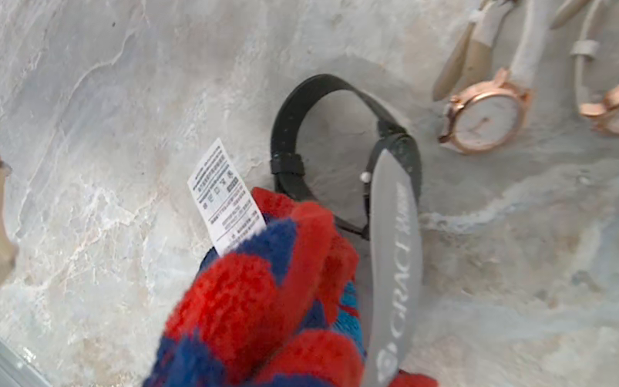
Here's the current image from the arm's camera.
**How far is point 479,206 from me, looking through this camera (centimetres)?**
23.3 centimetres

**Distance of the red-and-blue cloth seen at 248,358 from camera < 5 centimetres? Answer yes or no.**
no

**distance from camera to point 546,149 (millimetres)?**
223 millimetres

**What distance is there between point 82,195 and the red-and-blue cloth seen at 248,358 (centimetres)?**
28.8 centimetres

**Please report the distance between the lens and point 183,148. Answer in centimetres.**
29.8 centimetres

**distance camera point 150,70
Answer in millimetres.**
310 millimetres

